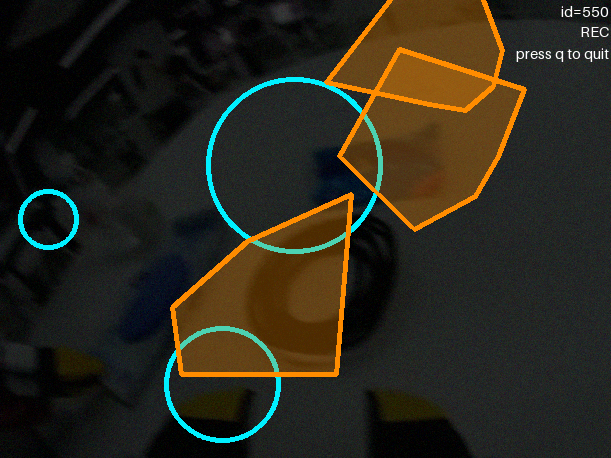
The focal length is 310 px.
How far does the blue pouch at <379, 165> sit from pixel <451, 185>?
7.4 cm
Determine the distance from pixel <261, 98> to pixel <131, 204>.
53.0 cm
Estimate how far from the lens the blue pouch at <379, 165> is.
29.1 cm
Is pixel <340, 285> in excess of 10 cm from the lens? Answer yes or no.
Yes
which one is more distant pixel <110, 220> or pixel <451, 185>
Pixel <110, 220>
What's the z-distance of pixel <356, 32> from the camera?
236.7 cm
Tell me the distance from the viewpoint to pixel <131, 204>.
34.8 cm
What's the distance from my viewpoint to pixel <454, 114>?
33.4 cm
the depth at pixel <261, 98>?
76.2 cm
